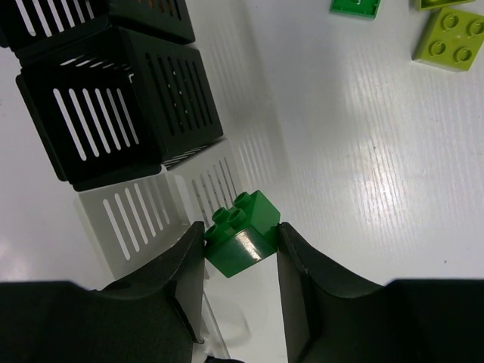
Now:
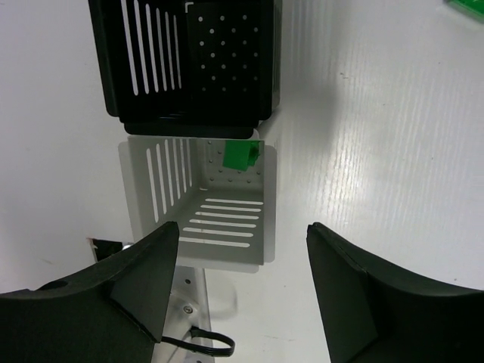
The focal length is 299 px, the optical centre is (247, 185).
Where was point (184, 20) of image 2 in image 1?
[130, 89]
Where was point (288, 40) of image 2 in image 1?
[214, 80]
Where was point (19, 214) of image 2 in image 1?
[50, 278]
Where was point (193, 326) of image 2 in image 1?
[208, 356]
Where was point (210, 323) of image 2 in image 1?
[227, 350]
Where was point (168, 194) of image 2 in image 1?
[139, 235]
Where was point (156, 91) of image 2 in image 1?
[108, 152]
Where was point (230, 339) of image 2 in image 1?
out of view
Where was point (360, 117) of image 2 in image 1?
[295, 127]
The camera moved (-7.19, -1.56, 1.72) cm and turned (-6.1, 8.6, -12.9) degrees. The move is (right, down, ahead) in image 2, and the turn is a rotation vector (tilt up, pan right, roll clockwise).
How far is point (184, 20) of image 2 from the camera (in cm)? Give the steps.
In image 1: (130, 89)
Lens distortion: small
With the camera's turn undone = (130, 89) rotated by (6.1, -8.6, 12.9) degrees = (100, 12)
Parallax in x = 100 - 184 = -84 px
Pixels from centre = 100 - 247 = -147 px
Depth = (focal length · move right - pixels from centre · move ahead) / parallax = (299 · (-7.19) - (-147) · 1.72) / (-84) = (-2149.81 - (-252.84)) / (-84) = -1896.97 / (-84) = 22.6 cm
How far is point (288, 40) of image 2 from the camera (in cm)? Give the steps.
In image 1: (214, 80)
Lens distortion: small
With the camera's turn undone = (214, 80) rotated by (6.1, -8.6, 12.9) degrees = (195, 30)
Parallax in x = 195 - 288 = -93 px
Pixels from centre = 195 - 247 = -52 px
Depth = (focal length · move right - pixels from centre · move ahead) / parallax = (299 · (-7.19) - (-52) · 1.72) / (-93) = (-2149.81 - (-89.44)) / (-93) = -2060.37 / (-93) = 22.2 cm
